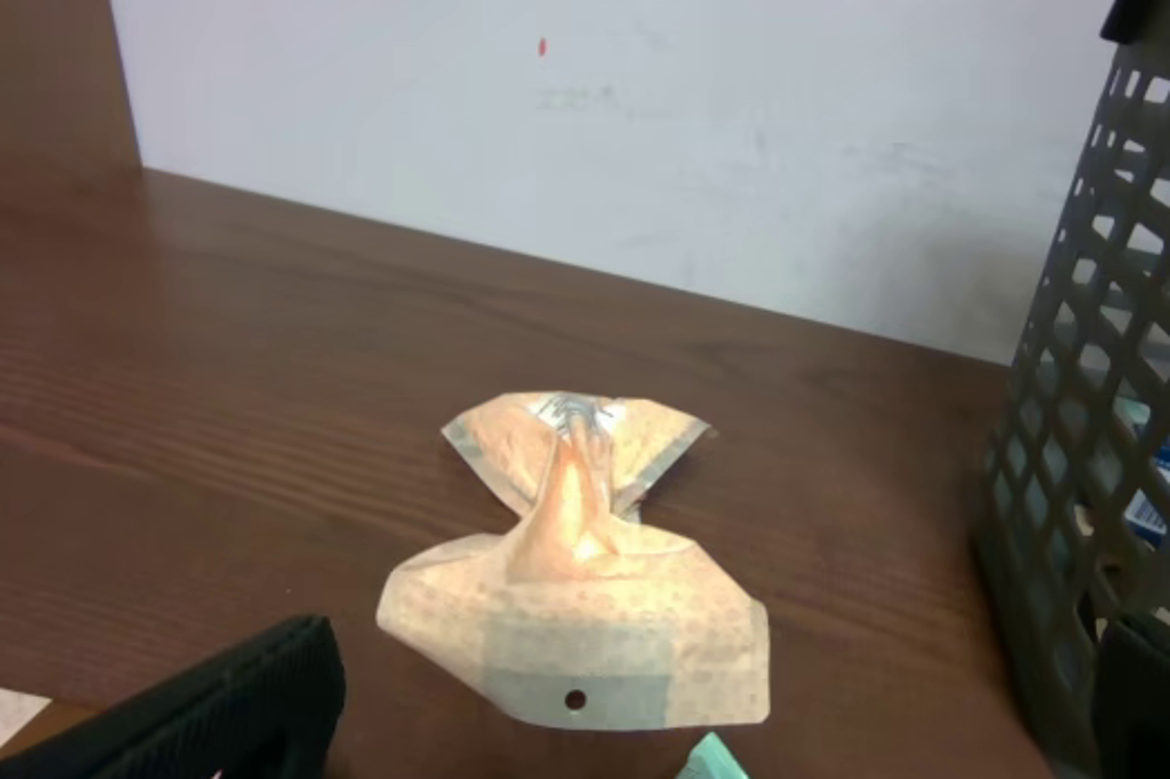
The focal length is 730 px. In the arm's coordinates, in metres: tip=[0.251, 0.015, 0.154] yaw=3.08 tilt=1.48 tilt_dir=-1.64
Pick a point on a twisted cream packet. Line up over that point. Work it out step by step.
Twisted cream packet: pixel (577, 612)
Spot straight below the gripper: below the picture
Offset right in the picture ≈ -0.014 m
Offset up in the picture ≈ 0.117 m
Picture right, in the arm's axes = (cos(yaw), sin(yaw)) = (cos(3.08), sin(3.08)) = (-0.998, 0.062)
Picture up, in the arm's axes = (-sin(yaw), cos(yaw)) = (-0.062, -0.998)
Move = offset right · picture right + offset up · picture up = -0.014 · (-0.998, 0.062) + 0.117 · (-0.062, -0.998) = (0.007, -0.118) m
Goal = tip + move = (0.251, 0.015) + (0.007, -0.118) = (0.258, -0.103) m
Length of the move = √(0.007² + (-0.118)²) = 0.118 m
Lined up before the move (within 0.02 m)? 0.118 ≥ 0.02, so no
